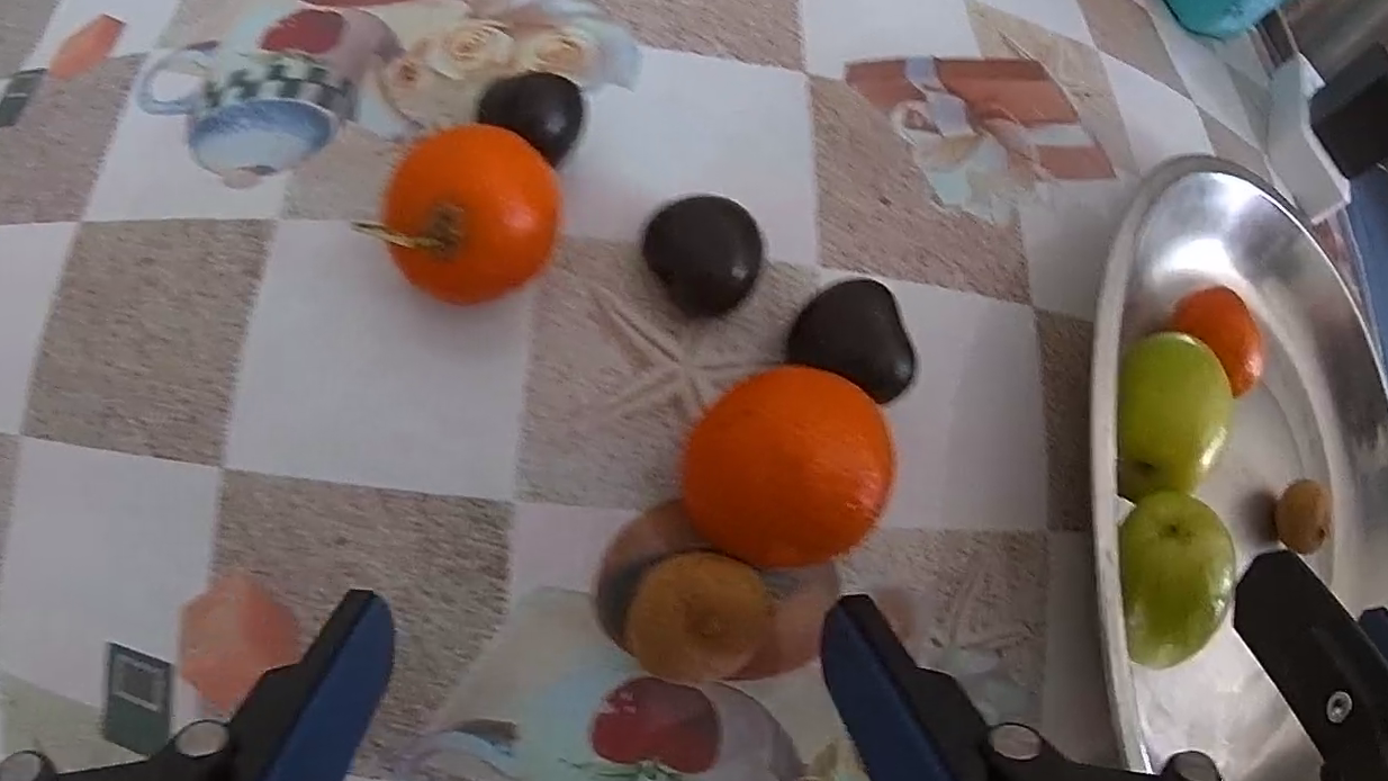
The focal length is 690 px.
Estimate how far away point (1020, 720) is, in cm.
13.7
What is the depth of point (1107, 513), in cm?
11.7
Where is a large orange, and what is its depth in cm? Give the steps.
Position in the image: (467, 226)
Opposite edges: (424, 291), (519, 137)
Apparent size = √((519 - 424)² + (291 - 137)²) = 181 px
Actual size ≈ 3.5 cm
Depth = focal length · actual size / apparent size = 690 · 3.5 / 181 = 13.3 cm
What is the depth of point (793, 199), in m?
0.164
